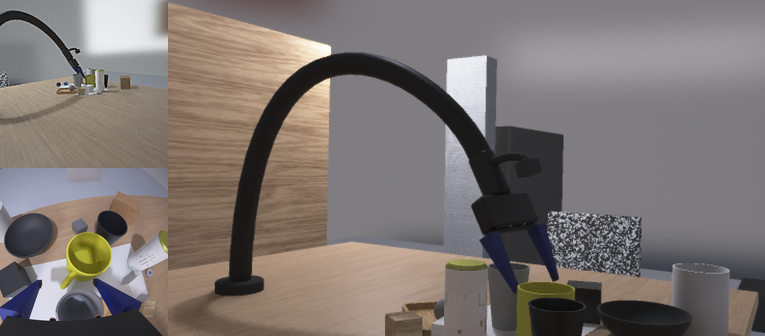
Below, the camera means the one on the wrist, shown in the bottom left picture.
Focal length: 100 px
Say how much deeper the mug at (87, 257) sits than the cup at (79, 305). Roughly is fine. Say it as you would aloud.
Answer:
five centimetres
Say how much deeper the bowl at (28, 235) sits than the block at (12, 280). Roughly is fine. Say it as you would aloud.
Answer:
ten centimetres
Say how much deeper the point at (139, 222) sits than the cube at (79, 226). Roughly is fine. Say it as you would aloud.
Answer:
nine centimetres
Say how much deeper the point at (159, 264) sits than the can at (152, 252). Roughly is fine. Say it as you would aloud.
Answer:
twelve centimetres
